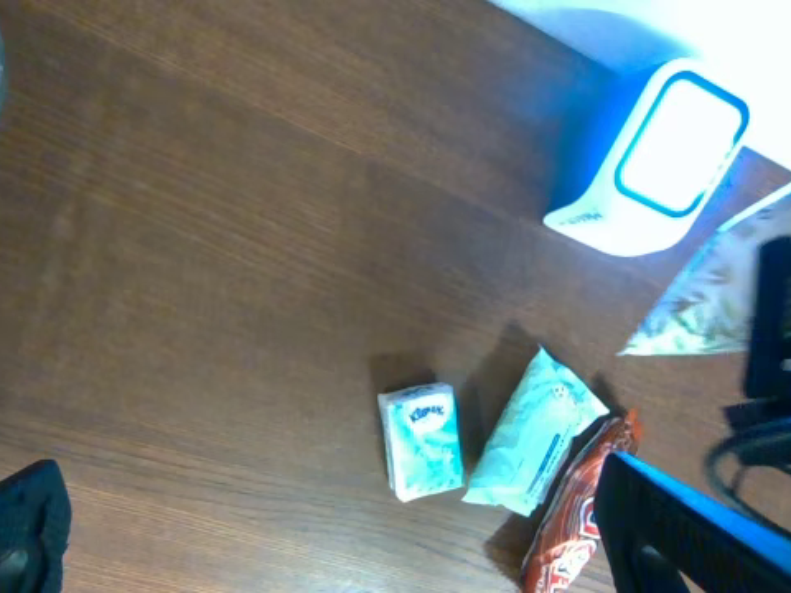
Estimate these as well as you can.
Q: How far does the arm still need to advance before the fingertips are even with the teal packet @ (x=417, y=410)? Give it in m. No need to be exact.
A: 0.24 meters.
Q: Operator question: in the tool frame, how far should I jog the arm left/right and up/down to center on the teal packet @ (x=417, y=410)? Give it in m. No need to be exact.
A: Right 0.06 meters; down 0.17 meters.
